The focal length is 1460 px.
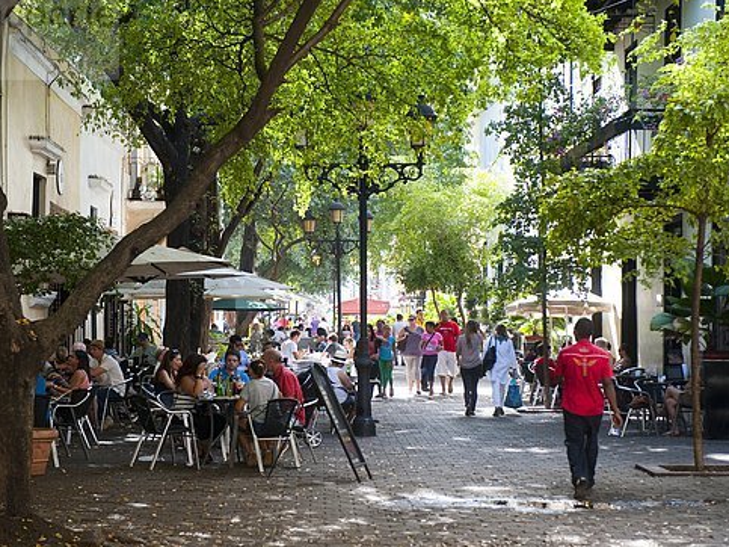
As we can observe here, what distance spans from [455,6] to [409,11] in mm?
1525

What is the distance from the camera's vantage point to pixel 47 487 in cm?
1393

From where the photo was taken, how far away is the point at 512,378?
25.9 m

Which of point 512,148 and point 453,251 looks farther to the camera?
point 453,251

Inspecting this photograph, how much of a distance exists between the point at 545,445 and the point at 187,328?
7.09 m

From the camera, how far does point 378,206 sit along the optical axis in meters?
54.4

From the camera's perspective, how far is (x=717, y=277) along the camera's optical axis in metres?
20.0

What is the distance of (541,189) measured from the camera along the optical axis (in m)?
25.0

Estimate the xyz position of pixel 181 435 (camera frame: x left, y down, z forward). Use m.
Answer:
(2.08, 1.85, 16.60)

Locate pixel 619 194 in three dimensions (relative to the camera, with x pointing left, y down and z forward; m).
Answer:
(-2.69, -0.84, 15.41)

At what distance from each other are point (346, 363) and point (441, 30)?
9.12 metres

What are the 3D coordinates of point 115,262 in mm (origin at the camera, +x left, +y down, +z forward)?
(1827, -83, 10671)

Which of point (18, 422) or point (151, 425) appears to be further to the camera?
point (151, 425)

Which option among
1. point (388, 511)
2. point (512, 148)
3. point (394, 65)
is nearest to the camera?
point (388, 511)

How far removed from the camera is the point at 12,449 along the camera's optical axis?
1015 cm

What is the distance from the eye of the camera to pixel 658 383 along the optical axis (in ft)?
69.9

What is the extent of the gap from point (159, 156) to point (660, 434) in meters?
8.57

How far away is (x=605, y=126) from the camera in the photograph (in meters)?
25.8

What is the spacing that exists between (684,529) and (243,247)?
32348mm

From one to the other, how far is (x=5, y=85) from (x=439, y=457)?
901cm

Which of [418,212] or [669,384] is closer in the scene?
[669,384]

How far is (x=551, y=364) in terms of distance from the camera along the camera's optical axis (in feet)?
87.8

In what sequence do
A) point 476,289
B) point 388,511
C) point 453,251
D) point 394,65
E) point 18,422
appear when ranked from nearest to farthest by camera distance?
point 18,422
point 388,511
point 394,65
point 476,289
point 453,251
